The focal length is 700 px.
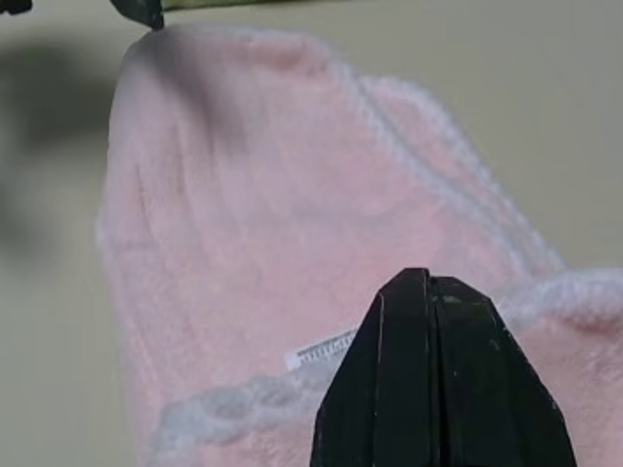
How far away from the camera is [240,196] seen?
23.2 cm

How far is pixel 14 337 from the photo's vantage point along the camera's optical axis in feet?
0.650

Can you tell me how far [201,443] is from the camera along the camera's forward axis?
12.3 cm

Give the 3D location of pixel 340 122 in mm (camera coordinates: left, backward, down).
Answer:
(-12, -267, -42)

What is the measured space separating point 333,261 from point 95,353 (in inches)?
2.74

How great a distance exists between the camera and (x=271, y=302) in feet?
0.617

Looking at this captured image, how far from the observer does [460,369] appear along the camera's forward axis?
92 mm

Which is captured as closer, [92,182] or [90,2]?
[92,182]

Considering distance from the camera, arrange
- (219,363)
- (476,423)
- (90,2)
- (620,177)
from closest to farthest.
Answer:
1. (476,423)
2. (219,363)
3. (620,177)
4. (90,2)

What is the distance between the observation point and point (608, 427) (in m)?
0.131

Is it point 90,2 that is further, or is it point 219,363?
point 90,2

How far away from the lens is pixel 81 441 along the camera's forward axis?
168 millimetres

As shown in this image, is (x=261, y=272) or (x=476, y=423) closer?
(x=476, y=423)

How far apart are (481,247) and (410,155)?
71 millimetres

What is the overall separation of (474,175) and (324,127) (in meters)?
0.060

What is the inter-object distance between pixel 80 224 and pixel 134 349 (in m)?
0.073

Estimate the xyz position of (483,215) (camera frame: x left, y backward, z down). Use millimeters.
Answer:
(-50, -201, -5)

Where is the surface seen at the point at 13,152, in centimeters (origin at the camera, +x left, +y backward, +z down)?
(11.7, -28.0, -3.2)

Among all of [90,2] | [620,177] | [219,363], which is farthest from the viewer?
[90,2]

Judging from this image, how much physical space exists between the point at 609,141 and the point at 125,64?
0.199m

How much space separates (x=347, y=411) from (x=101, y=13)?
36.4 cm

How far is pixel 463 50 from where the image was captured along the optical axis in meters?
0.345

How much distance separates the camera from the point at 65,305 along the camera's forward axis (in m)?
0.207
